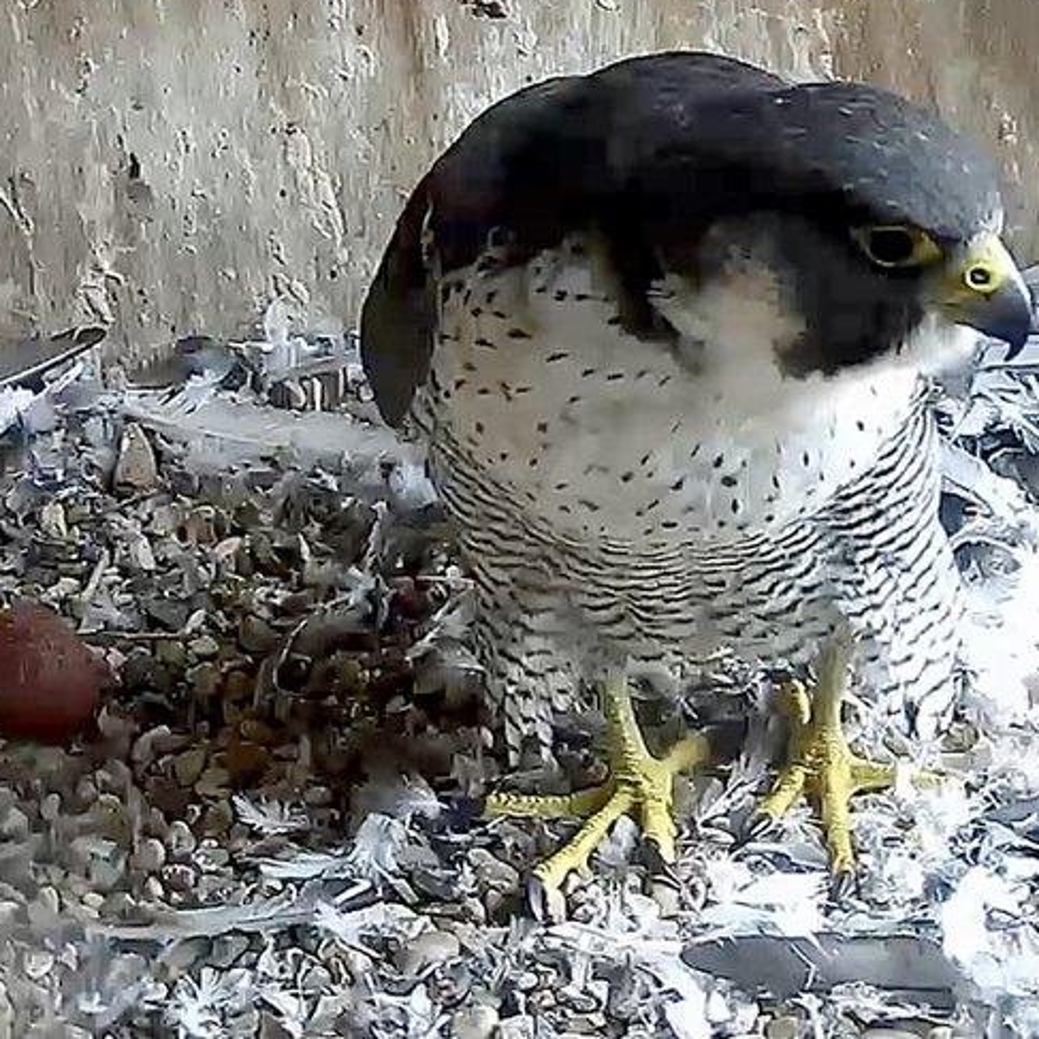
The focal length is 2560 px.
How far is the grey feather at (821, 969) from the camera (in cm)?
193.9
